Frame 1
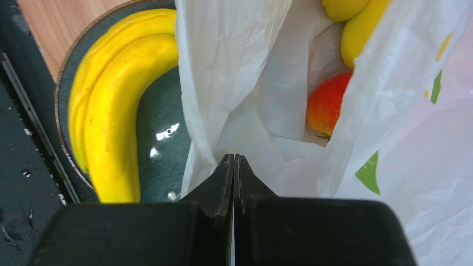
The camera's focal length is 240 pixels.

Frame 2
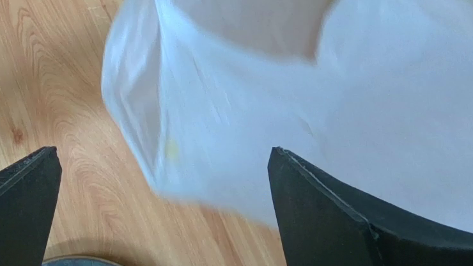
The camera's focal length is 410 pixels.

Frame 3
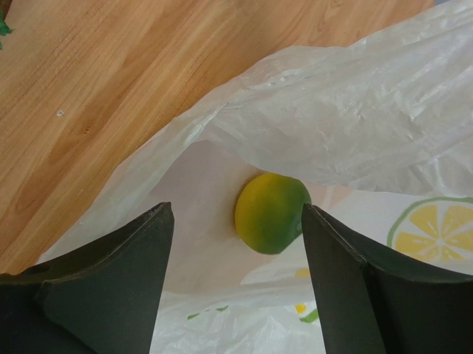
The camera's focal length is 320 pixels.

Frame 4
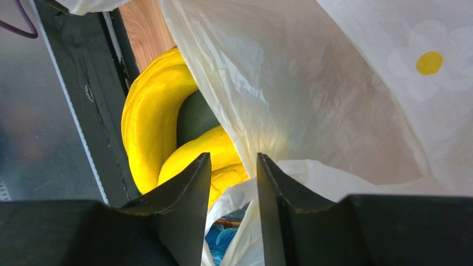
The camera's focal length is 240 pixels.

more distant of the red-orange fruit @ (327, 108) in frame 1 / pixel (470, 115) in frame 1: Pixel (470, 115) in frame 1
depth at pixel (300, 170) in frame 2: 12.2cm
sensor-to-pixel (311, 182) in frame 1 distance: 26.5cm
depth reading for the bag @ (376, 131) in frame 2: 28.0cm
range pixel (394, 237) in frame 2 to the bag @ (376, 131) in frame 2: 21.4cm
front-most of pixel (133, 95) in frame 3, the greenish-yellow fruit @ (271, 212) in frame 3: Pixel (133, 95) in frame 3
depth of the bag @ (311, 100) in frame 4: 21.4cm
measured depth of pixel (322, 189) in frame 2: 10.7cm
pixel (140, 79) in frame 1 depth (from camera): 16.2cm
